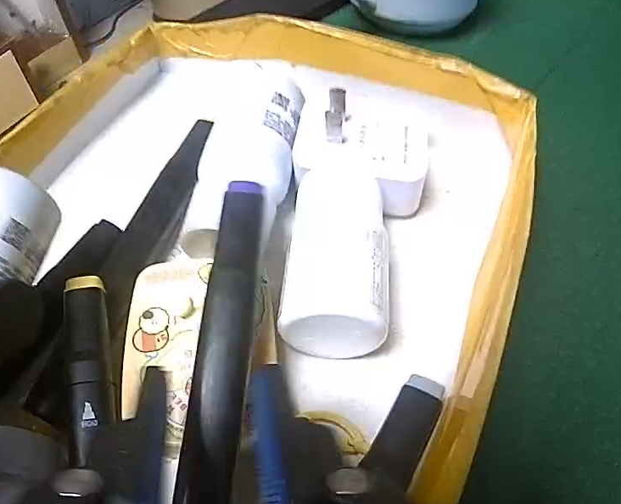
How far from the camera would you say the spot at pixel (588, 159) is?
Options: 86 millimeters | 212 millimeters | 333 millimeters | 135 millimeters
212 millimeters
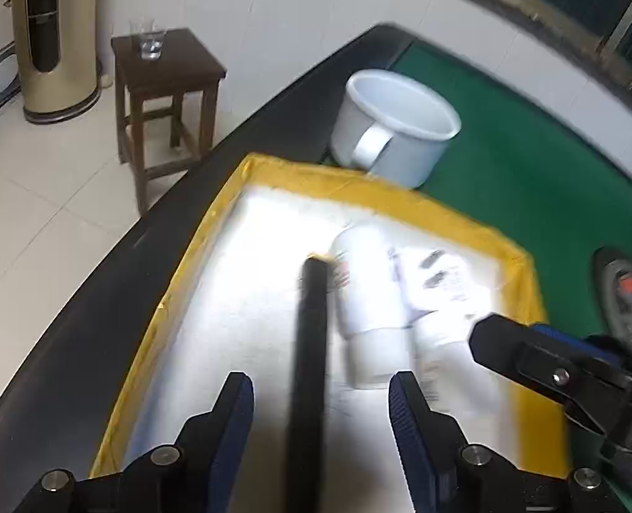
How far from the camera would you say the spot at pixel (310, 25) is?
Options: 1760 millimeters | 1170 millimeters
1170 millimeters
